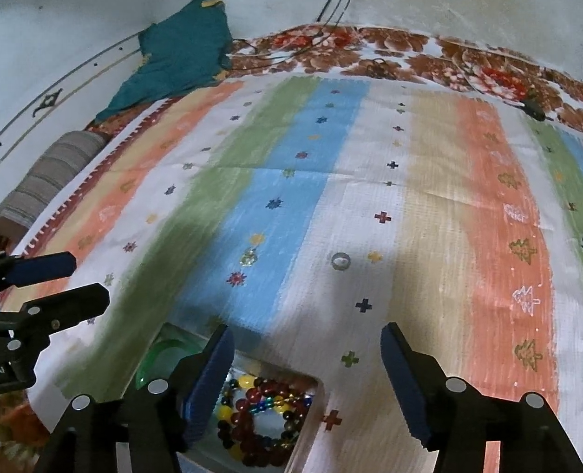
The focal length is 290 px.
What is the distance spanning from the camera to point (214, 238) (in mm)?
357

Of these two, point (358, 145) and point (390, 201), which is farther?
point (358, 145)

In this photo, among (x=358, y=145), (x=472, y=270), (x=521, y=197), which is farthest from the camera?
(x=358, y=145)

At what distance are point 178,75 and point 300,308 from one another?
2.821 feet

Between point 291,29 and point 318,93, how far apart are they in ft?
1.66

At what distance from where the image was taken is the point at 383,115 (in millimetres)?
491

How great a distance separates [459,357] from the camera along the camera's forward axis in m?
0.21

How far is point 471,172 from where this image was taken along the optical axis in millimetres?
363

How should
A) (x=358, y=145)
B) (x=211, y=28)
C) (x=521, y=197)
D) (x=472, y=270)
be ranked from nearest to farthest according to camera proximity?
(x=472, y=270)
(x=521, y=197)
(x=358, y=145)
(x=211, y=28)

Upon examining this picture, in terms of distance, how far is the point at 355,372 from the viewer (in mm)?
226

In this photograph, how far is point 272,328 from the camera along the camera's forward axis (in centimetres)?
27.0

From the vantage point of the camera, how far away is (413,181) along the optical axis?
0.36 meters

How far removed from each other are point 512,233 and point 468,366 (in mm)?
193

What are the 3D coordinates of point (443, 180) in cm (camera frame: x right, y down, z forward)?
(21.2, -8.4, 35.8)

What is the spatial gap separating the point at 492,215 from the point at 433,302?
16.4cm

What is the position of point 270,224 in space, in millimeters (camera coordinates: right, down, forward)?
(-27, -15, 357)

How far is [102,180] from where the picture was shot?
532 mm

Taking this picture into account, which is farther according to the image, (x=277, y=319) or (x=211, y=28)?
(x=211, y=28)

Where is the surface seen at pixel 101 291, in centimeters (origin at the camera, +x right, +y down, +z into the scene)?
(-10.8, 2.8, 13.3)

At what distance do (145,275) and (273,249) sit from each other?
172mm

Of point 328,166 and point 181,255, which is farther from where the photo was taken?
point 328,166

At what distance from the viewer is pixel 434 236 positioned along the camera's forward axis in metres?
0.30

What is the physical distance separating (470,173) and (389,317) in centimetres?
26.9
